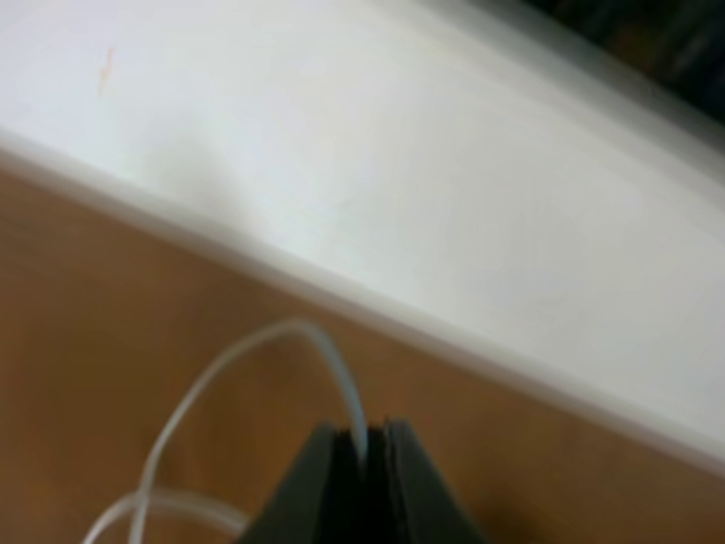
Q: Depth-wise, the spot at pixel [95, 269] or the spot at pixel [260, 34]: which comes first?
A: the spot at pixel [260, 34]
Q: Measure the spot at pixel [354, 191] to the spot at pixel [553, 455], straight line. Use inches.
A: 17.0 inches
Q: What distance separates the spot at pixel [354, 191] from the camera? Use inches.
A: 22.1 inches
Q: what is distance of the spot at pixel [553, 455] to the camera
Use inches.
A: 25.3 inches
Q: Is the spot at pixel [511, 318] less than 10 inches away from where the picture was taken? Answer yes or no.
A: no
